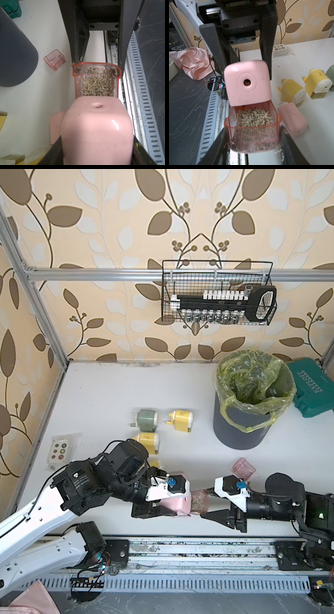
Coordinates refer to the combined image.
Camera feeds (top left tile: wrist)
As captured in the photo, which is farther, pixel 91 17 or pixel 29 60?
pixel 29 60

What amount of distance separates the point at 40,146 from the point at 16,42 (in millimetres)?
294

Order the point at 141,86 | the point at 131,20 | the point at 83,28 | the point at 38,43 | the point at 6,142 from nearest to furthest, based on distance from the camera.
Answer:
1. the point at 131,20
2. the point at 83,28
3. the point at 141,86
4. the point at 6,142
5. the point at 38,43

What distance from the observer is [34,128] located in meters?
0.316

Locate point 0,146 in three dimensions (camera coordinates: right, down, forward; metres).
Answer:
(-0.239, 0.180, 0.320)

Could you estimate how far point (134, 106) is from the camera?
0.270 m

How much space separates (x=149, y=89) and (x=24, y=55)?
0.425 m

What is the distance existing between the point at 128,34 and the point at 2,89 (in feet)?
1.494

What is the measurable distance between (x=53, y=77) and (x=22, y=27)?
1.029ft

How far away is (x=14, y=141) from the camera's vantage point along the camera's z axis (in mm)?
316

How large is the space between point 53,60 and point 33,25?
232 millimetres

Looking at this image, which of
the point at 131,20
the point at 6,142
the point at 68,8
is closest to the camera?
the point at 131,20

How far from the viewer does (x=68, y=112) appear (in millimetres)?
76

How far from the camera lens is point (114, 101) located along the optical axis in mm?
82

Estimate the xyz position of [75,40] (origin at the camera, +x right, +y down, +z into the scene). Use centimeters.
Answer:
(-0.7, -4.8, 11.7)

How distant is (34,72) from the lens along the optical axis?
15.34 inches

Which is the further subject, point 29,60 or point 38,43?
point 38,43

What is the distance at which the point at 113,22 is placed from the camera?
12.9 centimetres

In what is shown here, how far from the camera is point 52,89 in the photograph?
1.150 ft

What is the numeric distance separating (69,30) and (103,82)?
72 mm

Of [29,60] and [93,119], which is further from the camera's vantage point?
[29,60]

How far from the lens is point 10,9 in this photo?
19.15 inches

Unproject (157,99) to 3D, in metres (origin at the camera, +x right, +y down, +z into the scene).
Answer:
(0.242, 0.052, 0.261)
